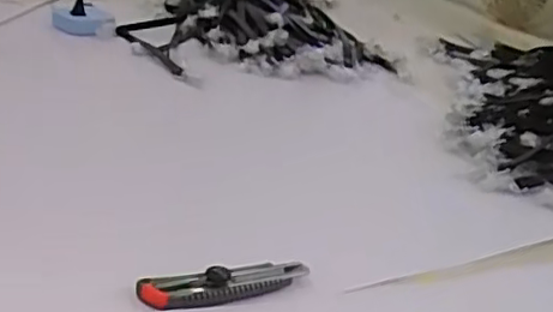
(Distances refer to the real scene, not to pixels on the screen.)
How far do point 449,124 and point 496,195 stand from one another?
0.19 meters

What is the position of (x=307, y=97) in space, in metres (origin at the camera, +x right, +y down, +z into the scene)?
(0.052, -0.099, 1.225)

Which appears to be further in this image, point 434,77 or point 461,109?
point 434,77

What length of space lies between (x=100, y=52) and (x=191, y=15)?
0.21 m

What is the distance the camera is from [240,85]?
3.949 ft

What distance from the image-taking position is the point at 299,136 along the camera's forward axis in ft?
4.13

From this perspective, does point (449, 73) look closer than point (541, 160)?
No

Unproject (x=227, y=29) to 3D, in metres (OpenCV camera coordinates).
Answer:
(-0.094, -0.240, 1.361)

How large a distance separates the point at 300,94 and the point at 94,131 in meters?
0.40

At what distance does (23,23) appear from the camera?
4.140 ft

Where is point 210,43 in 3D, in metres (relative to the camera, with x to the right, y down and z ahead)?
(-0.118, -0.201, 1.285)

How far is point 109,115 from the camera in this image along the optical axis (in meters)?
1.31

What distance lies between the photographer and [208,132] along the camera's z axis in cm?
127.1

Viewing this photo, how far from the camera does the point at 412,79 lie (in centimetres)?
123.2

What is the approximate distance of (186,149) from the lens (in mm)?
1322

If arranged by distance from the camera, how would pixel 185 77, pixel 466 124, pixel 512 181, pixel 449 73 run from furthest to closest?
pixel 449 73, pixel 185 77, pixel 466 124, pixel 512 181

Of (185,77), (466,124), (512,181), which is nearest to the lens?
(512,181)

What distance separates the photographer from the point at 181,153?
133.4 centimetres

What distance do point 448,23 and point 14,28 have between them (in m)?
0.88

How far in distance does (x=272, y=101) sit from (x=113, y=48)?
0.29 m

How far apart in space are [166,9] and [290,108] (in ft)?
1.38

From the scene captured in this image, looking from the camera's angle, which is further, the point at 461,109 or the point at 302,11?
the point at 302,11

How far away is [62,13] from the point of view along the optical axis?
4.184 ft
